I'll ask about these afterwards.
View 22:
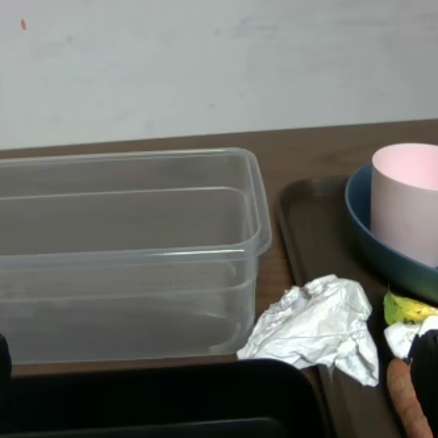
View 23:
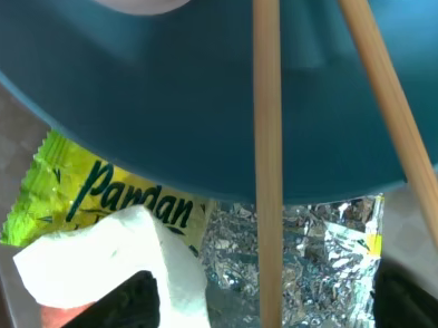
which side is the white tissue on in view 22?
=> Right
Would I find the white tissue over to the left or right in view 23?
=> Left
